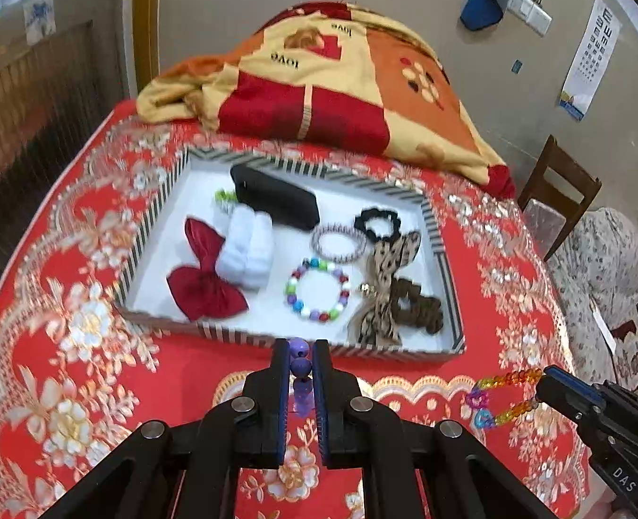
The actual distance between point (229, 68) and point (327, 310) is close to 41.8 cm.
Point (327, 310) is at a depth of 28.1 cm.
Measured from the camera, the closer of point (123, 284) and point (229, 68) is point (123, 284).
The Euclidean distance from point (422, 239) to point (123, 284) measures 35.1 cm.
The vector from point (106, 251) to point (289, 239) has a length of 20.7 cm.
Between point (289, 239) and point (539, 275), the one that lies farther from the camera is point (539, 275).
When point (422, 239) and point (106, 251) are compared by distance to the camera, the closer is point (106, 251).
